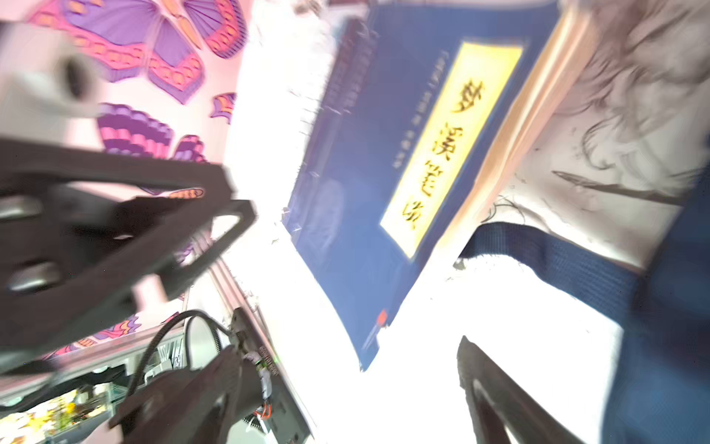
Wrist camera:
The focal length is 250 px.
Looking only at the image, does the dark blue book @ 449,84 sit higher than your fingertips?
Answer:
Yes.
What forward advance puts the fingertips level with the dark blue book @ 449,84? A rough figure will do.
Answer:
0.07 m in the pointing direction.
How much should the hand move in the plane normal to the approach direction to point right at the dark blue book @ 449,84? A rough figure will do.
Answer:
The gripper should go 0.05 m to the right and 0.09 m up.
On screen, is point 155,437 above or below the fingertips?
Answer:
In the picture, point 155,437 is below the fingertips.
